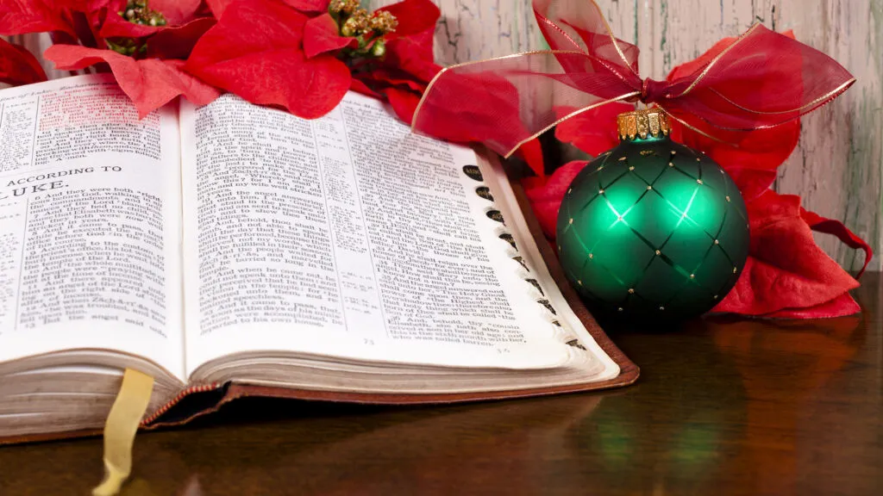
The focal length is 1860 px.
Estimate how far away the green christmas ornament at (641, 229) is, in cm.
69.1
